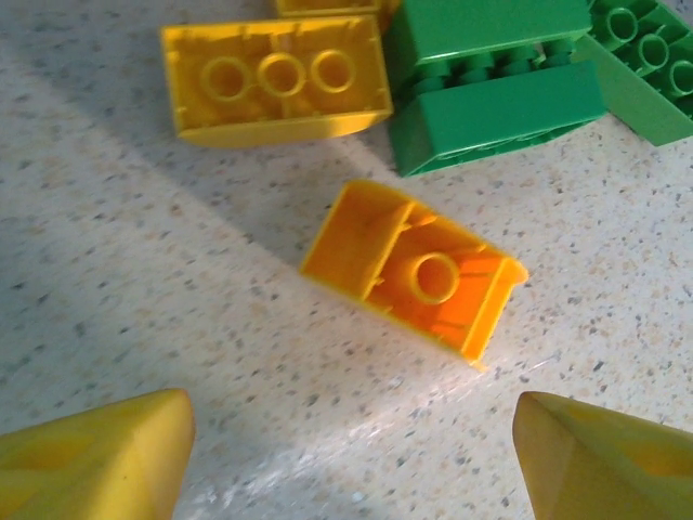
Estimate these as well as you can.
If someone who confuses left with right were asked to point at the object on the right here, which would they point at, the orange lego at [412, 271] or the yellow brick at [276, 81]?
the yellow brick
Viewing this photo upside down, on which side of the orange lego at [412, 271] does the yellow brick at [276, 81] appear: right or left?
right
